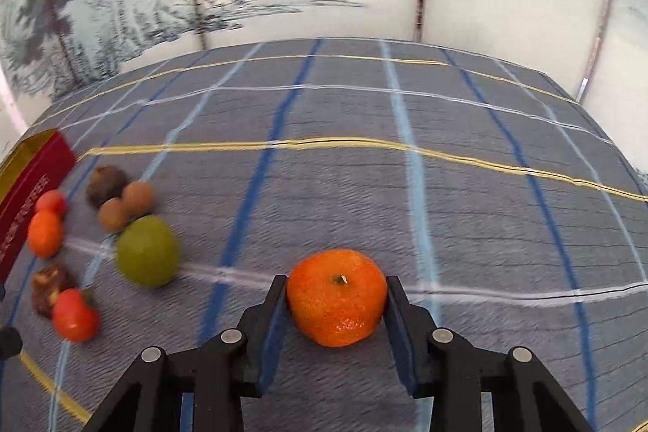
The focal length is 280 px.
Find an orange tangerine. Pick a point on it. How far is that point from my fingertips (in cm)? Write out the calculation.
Where the fingertips would meet: pixel (338, 288), depth ≈ 12.9 cm
Orange tangerine: pixel (336, 296), depth ≈ 9.2 cm
Forward = object depth − fingertip depth = 9.2 − 12.9 = -3.7 cm
Right of the fingertips ≈ -0.1 cm
Down from the fingertips ≈ -0.8 cm
Total distance = √(forward² + right² + down²) = √((-3.7)² + (-0.1)² + (-0.8)²) = 3.8 cm
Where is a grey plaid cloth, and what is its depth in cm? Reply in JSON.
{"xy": [472, 200], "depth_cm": 16.5}
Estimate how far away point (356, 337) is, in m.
0.093
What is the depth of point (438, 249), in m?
0.142
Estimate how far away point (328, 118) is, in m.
0.226
